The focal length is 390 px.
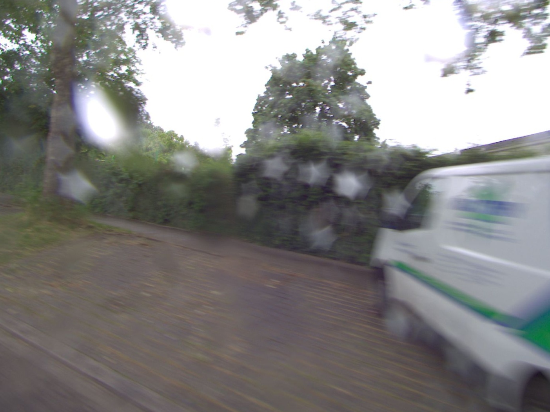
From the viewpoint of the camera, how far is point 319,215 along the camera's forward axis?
982 cm

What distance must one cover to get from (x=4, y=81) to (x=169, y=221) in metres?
11.5

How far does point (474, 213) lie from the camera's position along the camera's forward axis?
3.07 metres

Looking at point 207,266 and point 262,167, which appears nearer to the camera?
point 207,266

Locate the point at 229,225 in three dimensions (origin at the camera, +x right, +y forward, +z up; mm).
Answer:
(-1311, 11263, -549)

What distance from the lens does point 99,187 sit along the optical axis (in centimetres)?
1478

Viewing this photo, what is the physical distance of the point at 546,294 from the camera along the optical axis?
7.07ft

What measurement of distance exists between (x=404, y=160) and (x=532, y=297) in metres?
6.60

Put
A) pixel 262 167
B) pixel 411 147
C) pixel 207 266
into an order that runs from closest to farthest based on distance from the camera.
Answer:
pixel 207 266, pixel 411 147, pixel 262 167

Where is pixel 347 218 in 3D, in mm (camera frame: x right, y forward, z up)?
(1727, 9111, -283)

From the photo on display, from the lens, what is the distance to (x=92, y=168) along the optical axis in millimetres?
14799

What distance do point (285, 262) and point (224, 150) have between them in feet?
72.8

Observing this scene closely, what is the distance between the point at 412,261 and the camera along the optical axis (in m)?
4.14

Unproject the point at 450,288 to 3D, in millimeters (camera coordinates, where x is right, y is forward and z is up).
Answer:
(1526, 3282, -690)

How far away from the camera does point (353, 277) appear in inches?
284

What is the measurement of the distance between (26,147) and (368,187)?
1650 cm

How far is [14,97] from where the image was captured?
1743cm

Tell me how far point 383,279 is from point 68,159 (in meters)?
7.65

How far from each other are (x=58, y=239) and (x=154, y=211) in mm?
4874

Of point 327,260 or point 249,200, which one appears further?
point 249,200

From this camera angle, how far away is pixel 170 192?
12.4 m

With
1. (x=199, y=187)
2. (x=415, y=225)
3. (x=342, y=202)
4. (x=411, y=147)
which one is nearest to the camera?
(x=415, y=225)
